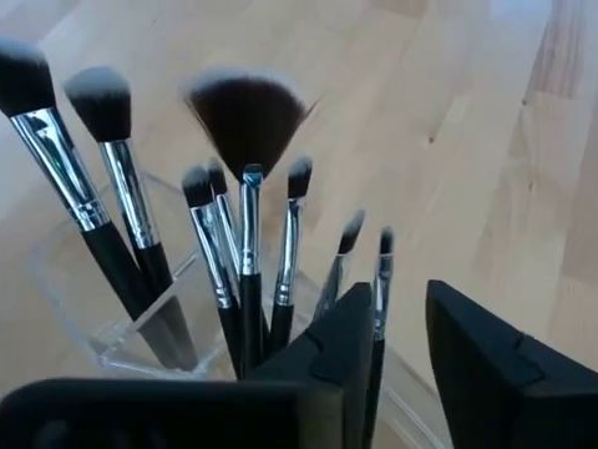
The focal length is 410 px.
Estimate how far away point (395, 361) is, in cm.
21.4
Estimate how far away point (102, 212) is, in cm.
16.1
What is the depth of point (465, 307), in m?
0.087
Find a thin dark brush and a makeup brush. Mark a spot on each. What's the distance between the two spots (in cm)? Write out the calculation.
Thin dark brush: at (97, 87), depth ≈ 14.6 cm
Makeup brush: at (3, 62), depth ≈ 13.2 cm
Difference in the image plane ≈ 2.2 cm
Depth difference = 14.6 - 13.2 = 1.4 cm
Total distance = sqrt(difference in the image plane^2 + depth difference^2) = sqrt(2.2^2 + 1.4^2) = 2.6 cm
